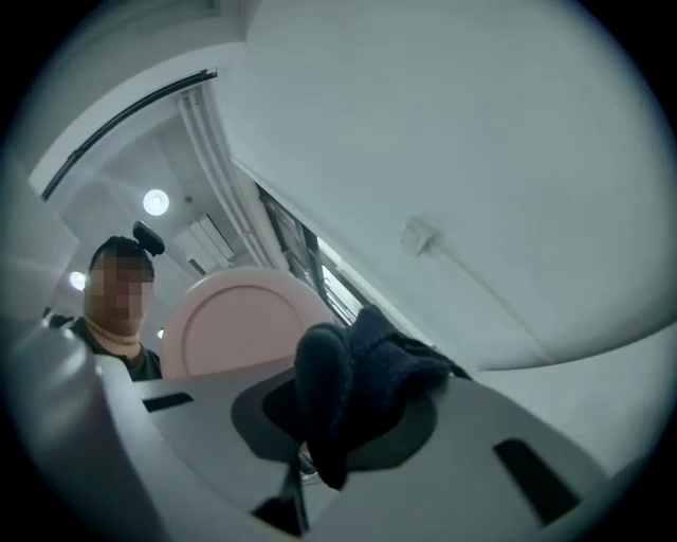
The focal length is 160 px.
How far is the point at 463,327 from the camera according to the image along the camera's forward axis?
1.467 ft

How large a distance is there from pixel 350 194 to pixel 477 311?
1.906ft

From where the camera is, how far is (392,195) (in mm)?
422

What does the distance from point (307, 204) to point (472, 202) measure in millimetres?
850

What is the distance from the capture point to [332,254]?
77.51 inches

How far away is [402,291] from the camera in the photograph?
2.064ft

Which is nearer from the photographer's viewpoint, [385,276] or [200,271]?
[385,276]

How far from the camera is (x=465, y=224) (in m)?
0.30

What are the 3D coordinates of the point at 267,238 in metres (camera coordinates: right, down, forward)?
(-1.986, -0.891, 4.000)

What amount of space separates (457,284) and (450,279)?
25mm

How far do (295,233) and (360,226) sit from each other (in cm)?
179.3

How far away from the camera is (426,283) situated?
0.50m

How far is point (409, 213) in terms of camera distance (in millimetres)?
415

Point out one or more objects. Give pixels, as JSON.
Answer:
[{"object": "bunched cloth", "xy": [365, 371]}]

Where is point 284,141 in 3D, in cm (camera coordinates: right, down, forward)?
(-31.0, -70.9, 69.5)

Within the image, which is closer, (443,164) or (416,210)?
(443,164)

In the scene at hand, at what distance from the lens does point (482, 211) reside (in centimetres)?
25.3

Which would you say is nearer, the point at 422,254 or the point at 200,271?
the point at 422,254
